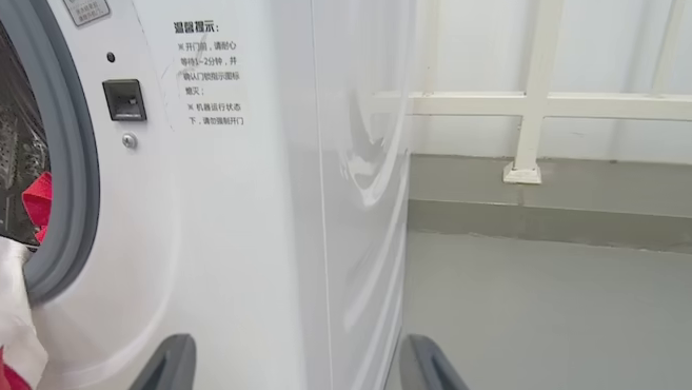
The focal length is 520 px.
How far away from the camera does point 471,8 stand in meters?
0.925

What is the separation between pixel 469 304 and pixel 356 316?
1.486 feet

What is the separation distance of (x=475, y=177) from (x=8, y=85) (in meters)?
0.778

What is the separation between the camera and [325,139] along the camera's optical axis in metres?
0.289

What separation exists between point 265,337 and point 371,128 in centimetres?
17.9

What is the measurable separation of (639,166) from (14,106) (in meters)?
1.039

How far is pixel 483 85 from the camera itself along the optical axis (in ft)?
3.187

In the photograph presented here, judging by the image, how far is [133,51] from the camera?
250 mm

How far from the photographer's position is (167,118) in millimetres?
242

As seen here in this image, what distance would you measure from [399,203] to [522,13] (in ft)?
1.639

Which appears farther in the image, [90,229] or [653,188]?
[653,188]

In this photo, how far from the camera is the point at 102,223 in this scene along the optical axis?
30.6 centimetres

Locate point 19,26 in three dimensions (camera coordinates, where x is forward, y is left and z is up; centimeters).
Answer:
(25.5, 16.6, 8.6)

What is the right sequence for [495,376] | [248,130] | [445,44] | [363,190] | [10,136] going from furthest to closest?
[445,44]
[495,376]
[10,136]
[363,190]
[248,130]

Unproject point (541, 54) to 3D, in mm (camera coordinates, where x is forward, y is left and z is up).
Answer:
(908, -309, 221)

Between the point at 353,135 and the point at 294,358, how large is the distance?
0.485 ft

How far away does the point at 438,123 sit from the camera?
1.031 metres

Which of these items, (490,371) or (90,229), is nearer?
(90,229)

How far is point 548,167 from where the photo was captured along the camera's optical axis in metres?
1.050

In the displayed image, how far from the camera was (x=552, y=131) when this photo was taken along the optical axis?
1026 mm

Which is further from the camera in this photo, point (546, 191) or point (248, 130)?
point (546, 191)

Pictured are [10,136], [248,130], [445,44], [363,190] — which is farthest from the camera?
[445,44]

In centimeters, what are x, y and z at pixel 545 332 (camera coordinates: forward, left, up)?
(75.9, -28.2, -19.8)
